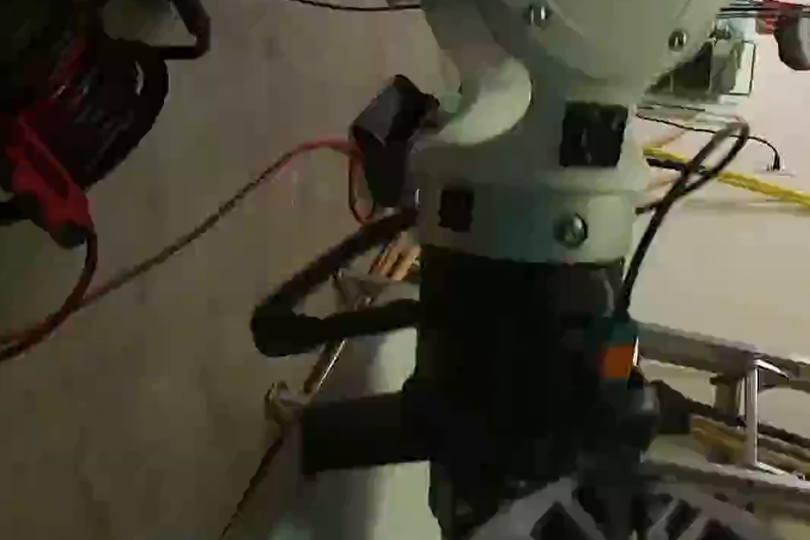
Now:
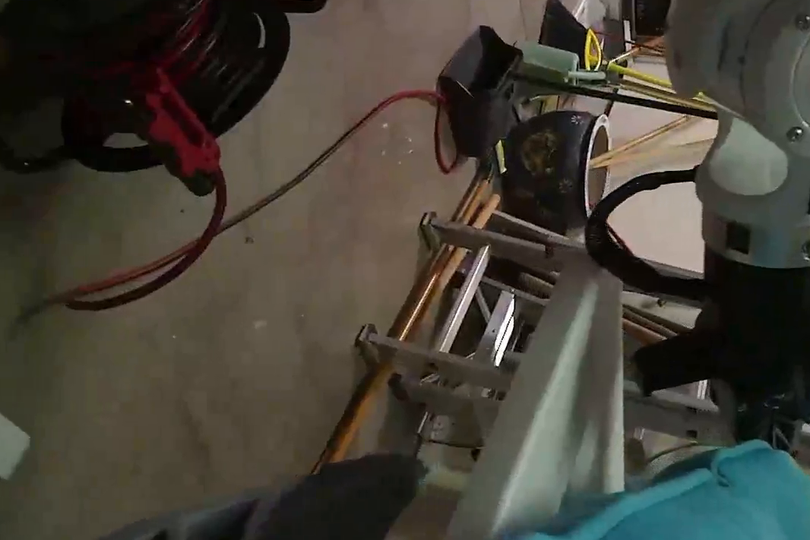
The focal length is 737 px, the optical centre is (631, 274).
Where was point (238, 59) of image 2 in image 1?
[112, 108]
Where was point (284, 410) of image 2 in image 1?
[188, 472]
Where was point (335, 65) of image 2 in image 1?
[239, 115]
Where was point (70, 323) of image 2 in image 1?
out of view
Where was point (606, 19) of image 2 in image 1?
hidden
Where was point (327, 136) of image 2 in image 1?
[230, 187]
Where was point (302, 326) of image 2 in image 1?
[206, 384]
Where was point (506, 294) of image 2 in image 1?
hidden
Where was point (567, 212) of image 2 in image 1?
hidden
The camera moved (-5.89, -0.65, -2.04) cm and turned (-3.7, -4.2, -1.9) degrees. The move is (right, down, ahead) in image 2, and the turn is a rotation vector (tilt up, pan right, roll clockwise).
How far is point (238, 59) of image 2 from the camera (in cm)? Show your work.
Match in image 1: (112, 108)
Lens distortion: too large to triangulate
Depth by eye: about 78.8 cm
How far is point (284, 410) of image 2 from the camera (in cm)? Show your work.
Match in image 1: (188, 472)
Lens distortion: too large to triangulate
Depth by eye: about 137.2 cm
